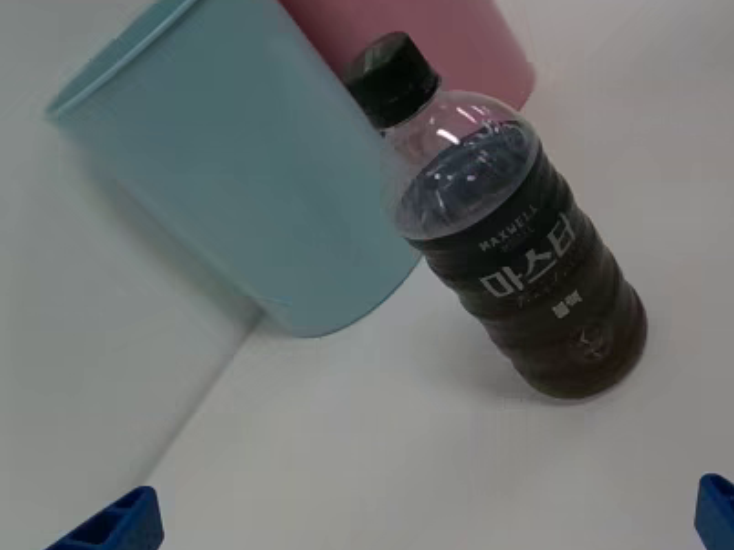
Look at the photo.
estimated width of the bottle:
6.5 centimetres.
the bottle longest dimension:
18.1 centimetres.
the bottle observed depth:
28.0 centimetres.
